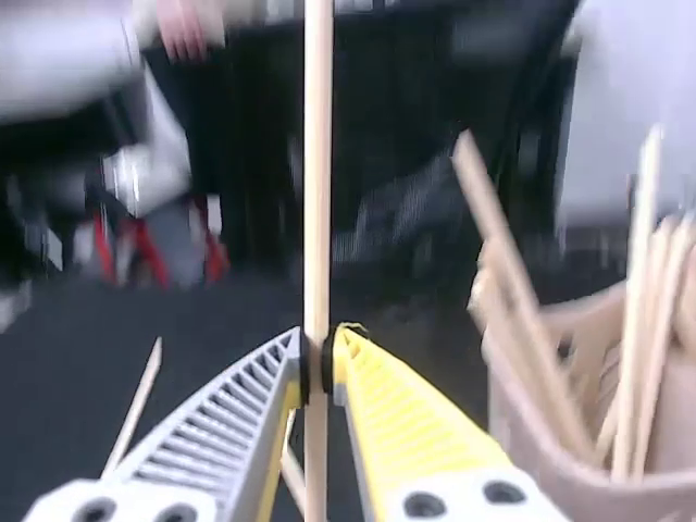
Tell me the distance between the surface at <363, 302> and the surface at <21, 392>. Tell me briefly.

Approximately 30.9 centimeters.

Tell me the distance between the surface at <440, 250> and the surface at <558, 287>. Tell me briefly.

Approximately 17.7 centimeters.

Tell me the distance between the surface at <648, 88> and the surface at <425, 460>. Tell me briefly.

Approximately 142.9 centimeters.

Give the depth of the surface at <558, 287> relative to the camera. Tell me briefly.

The camera is 45.0 centimeters from the surface at <558, 287>.

